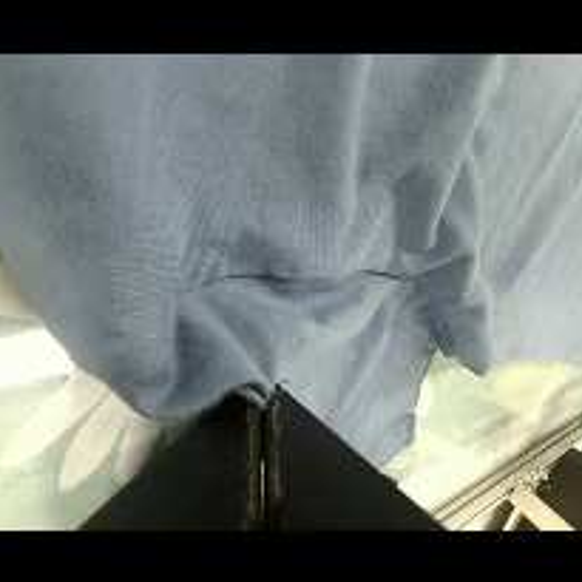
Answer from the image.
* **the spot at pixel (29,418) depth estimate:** 6.6 inches
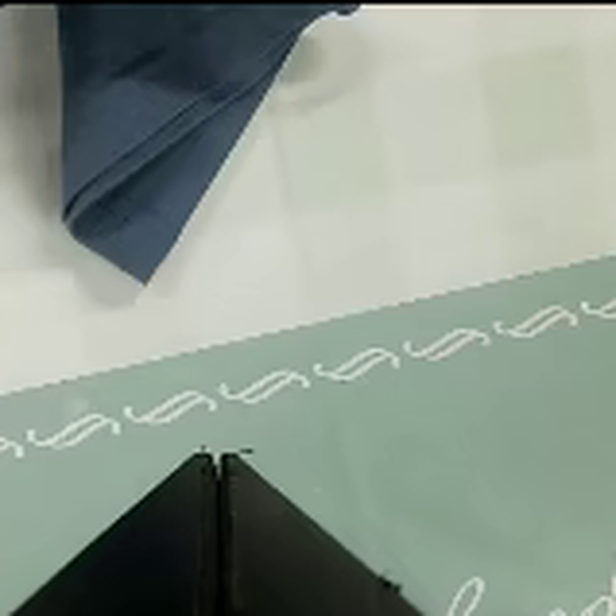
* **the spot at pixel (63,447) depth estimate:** 12.7 inches
